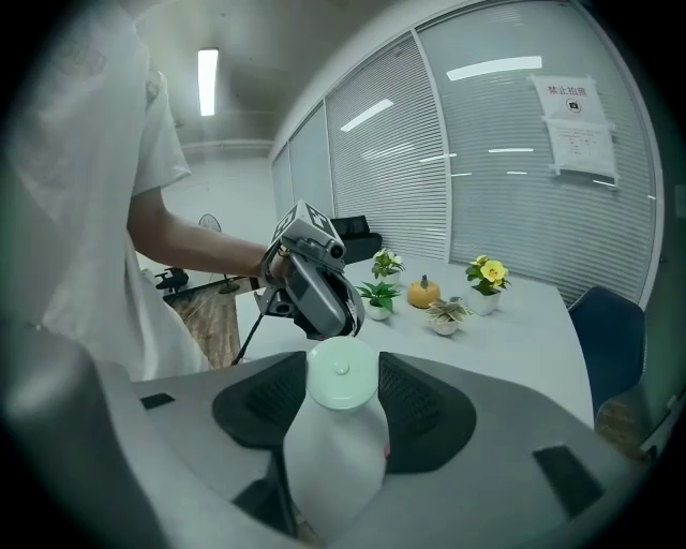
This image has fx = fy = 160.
Which of these is closer to the viewer: the surface at (319, 186) or the surface at (263, 179)?
Answer: surface at (319, 186)
Q: distance between the surface at (356, 184) and the surface at (301, 310)? Measure in metres. Roughly is fine. Just the number.
Answer: 1.4
Does the surface at (210, 171) sit beyond the 1 metre mark from the camera? Reply YES or NO.
Answer: YES
From this vantage point, how far off is the surface at (356, 184)? Measure in metres. Roughly is fine. Just the number.
Answer: 1.3
Compare the depth of the surface at (297, 167) and the surface at (301, 310); which is closer to the camera?
Answer: surface at (301, 310)
From the camera's point of view, is the surface at (307, 177) more than 2.9 metres away? Reply YES or NO.
Answer: NO
